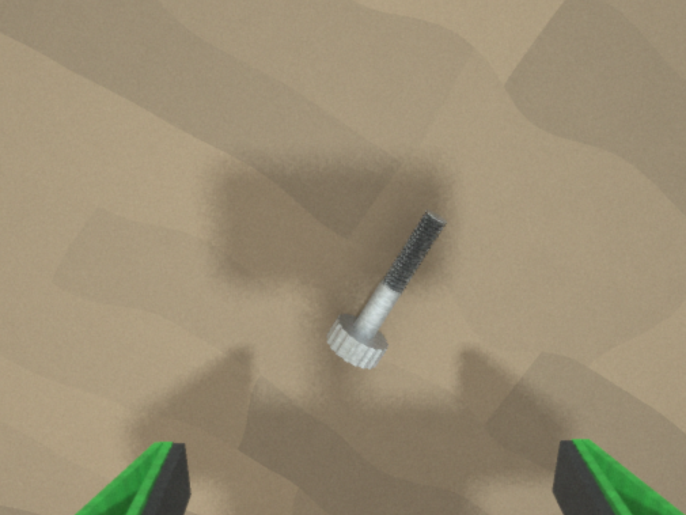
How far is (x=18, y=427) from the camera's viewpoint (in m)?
0.21

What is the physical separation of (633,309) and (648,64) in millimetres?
78

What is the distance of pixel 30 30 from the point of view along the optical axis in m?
0.17

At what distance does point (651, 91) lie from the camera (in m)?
0.17

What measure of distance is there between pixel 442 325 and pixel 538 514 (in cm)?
9.2

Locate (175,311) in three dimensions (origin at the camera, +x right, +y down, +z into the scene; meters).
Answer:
(-0.057, 0.019, 0.196)

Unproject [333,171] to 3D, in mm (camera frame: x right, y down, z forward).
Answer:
(-3, -26, 180)

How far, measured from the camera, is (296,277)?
0.19 m

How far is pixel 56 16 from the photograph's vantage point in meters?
0.17

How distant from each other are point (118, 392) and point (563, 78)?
180 millimetres

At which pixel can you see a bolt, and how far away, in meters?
(363,330), 0.183 meters

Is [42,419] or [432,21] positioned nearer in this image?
[432,21]

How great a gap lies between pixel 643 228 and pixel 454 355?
0.243 ft

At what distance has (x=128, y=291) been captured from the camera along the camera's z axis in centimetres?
19.4

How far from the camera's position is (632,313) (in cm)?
19.3

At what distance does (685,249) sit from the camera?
18.6 cm

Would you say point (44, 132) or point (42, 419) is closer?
point (44, 132)
